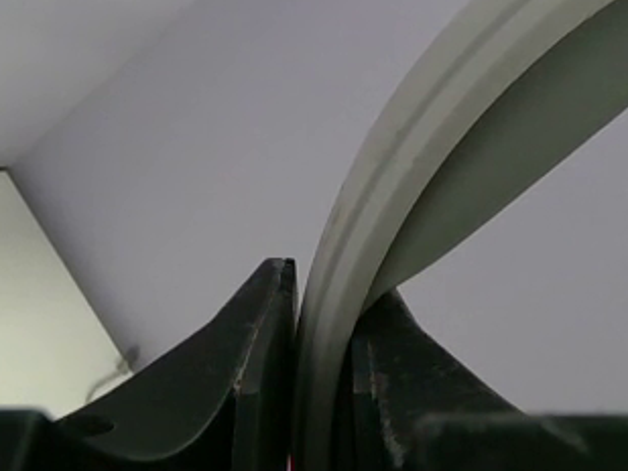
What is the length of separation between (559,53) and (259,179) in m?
0.863

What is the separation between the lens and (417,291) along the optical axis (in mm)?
877

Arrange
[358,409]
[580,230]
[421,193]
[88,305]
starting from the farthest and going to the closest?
1. [88,305]
2. [580,230]
3. [421,193]
4. [358,409]

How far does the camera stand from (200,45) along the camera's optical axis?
0.973 meters

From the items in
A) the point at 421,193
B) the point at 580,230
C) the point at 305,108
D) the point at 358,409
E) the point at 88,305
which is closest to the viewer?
the point at 358,409

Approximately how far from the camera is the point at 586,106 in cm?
11.3

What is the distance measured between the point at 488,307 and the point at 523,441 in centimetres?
84.2

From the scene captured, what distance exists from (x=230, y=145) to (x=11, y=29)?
28.1 cm

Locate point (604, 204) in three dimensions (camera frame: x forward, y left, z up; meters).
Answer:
(0.805, -0.300, 0.033)

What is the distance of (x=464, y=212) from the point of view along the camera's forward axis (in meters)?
0.113

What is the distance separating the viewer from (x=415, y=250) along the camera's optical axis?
11.3cm

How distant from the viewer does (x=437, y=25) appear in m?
0.870

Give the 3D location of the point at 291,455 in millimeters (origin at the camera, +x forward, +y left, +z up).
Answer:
(122, 3, -33)

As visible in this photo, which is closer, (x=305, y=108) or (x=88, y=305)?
(x=305, y=108)

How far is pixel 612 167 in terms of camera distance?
80.1 centimetres

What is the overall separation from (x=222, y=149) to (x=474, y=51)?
893 millimetres

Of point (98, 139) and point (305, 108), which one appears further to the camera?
point (98, 139)

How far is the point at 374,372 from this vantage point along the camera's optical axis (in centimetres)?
9.3

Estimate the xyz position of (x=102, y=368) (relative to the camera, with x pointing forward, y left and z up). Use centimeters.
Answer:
(97.7, 25.2, -15.8)

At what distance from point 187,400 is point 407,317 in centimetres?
3.9

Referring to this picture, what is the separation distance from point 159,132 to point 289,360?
2.989 feet

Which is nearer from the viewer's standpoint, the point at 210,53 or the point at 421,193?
the point at 421,193

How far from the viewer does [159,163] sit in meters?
1.006
